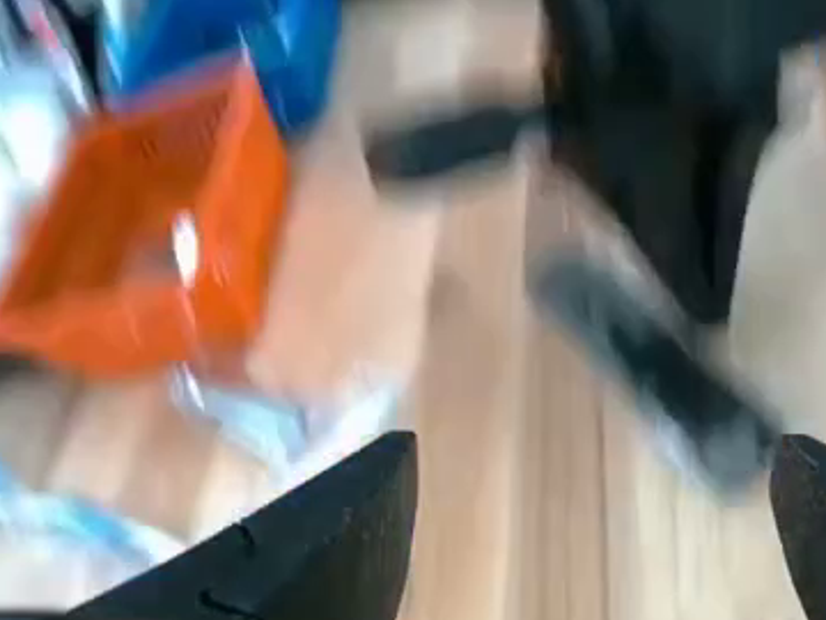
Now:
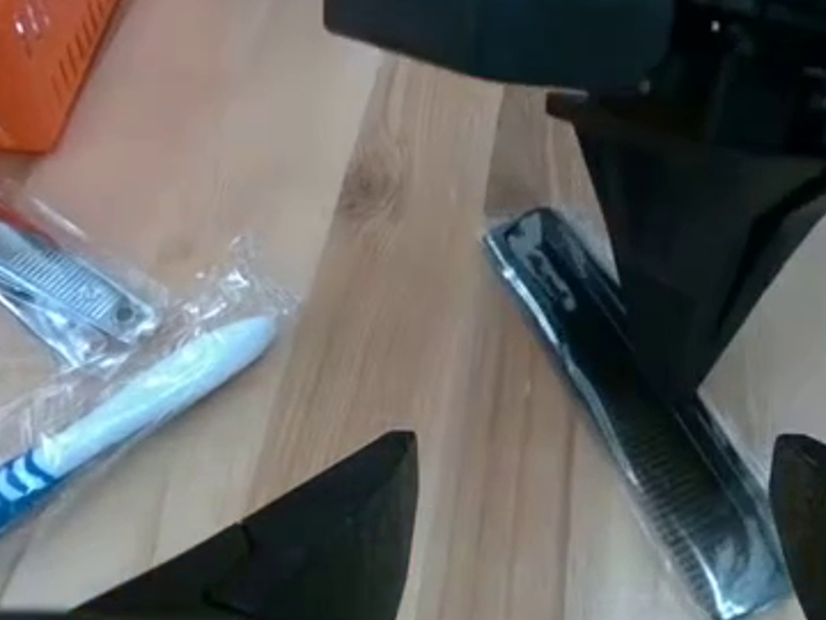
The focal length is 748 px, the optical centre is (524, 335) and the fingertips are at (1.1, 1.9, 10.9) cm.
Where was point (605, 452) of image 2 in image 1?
[631, 408]
